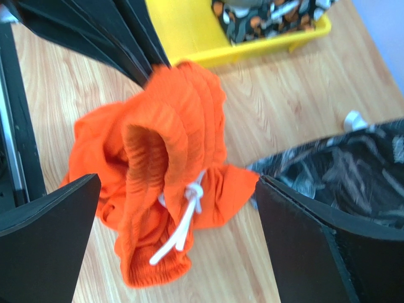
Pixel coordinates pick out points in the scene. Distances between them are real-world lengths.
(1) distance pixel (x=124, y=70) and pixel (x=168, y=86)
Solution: 3 centimeters.
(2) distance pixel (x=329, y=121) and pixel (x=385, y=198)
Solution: 27 centimeters.
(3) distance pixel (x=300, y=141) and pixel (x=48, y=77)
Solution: 46 centimeters.
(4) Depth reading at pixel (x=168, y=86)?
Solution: 13 centimeters.
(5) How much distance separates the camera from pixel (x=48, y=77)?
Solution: 44 centimeters.
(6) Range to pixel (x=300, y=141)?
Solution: 51 centimeters.
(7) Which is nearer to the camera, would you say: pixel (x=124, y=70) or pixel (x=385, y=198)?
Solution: Pixel (x=124, y=70).
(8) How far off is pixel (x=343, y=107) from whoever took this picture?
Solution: 56 centimeters.
